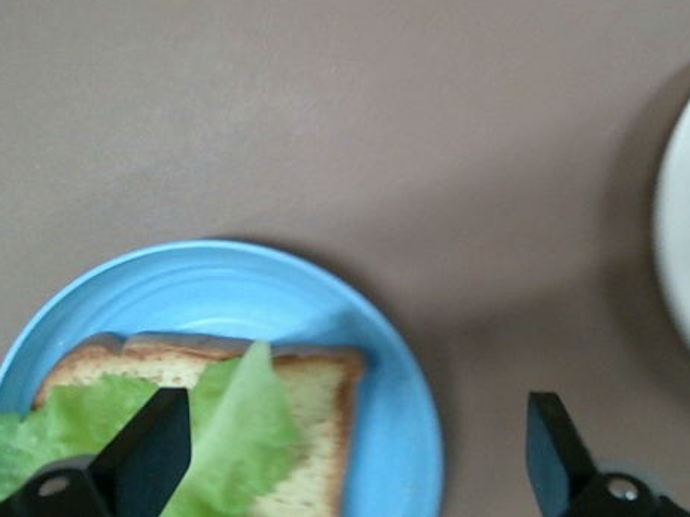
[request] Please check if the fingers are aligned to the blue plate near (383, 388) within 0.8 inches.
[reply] No
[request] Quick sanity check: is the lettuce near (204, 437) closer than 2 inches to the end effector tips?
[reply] No
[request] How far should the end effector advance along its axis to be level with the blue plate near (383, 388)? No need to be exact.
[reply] 3 inches
